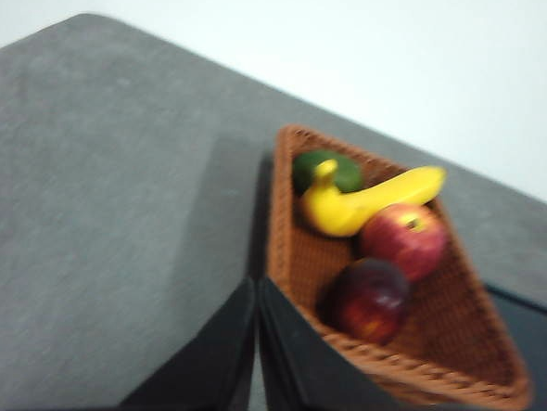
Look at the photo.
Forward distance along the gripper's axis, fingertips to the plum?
145 mm
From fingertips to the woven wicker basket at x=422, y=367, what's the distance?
185 mm
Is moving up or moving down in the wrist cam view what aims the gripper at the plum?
Down
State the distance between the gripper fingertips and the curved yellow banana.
304 mm
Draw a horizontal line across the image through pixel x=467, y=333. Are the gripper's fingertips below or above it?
Above
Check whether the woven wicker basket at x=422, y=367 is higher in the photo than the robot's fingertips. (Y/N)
N
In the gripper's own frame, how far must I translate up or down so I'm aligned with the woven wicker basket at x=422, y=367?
121 mm down
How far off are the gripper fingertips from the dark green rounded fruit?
332 mm
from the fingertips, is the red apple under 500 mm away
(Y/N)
Y
